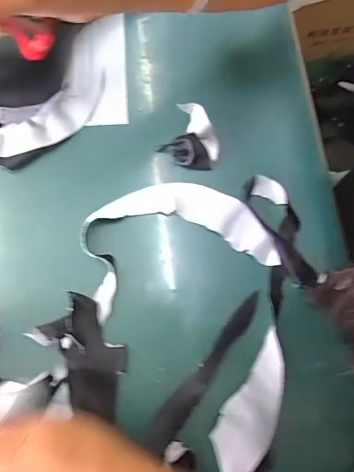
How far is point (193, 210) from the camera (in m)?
0.350
